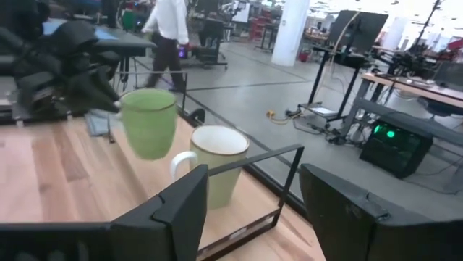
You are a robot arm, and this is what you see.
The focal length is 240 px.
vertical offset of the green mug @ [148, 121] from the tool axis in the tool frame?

56 millimeters down

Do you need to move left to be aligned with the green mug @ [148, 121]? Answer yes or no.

yes

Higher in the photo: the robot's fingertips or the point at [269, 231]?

the robot's fingertips

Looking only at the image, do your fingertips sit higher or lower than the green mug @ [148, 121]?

lower

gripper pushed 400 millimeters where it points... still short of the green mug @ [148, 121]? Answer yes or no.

no

